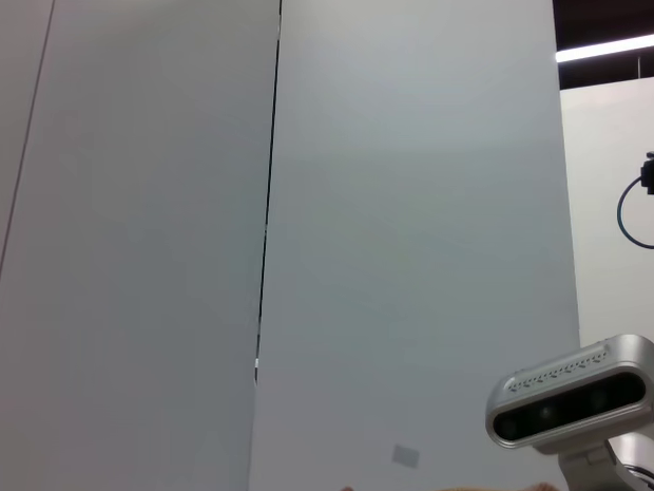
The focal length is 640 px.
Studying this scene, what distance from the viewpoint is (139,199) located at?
67.7 centimetres

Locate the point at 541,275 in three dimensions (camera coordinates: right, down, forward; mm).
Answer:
(257, 35, 776)

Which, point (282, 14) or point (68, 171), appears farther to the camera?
point (282, 14)

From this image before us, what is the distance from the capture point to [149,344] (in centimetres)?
67.1

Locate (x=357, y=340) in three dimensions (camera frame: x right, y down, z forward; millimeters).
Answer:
(39, 123, 830)

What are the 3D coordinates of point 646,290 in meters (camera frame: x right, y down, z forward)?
(1.285, 0.183, 2.624)

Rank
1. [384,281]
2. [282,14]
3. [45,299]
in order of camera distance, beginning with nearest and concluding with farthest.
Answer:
1. [45,299]
2. [384,281]
3. [282,14]

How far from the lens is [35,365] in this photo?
21.15 inches

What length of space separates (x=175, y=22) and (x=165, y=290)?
319 millimetres

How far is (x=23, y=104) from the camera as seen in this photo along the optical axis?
0.550m

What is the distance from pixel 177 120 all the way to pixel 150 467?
38.3 centimetres

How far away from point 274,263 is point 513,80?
40.6 centimetres

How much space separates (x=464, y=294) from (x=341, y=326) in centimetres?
16.5

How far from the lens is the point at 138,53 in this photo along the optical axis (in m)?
0.696

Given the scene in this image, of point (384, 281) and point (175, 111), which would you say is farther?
point (384, 281)

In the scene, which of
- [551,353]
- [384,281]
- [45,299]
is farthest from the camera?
[384,281]

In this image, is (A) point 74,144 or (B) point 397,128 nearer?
(A) point 74,144

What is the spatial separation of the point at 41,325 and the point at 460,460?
475 millimetres

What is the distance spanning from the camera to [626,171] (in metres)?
2.861

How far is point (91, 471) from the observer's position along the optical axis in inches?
23.00

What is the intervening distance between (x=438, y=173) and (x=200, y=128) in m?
0.315

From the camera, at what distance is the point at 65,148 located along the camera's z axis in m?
0.589

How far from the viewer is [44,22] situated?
0.578 meters
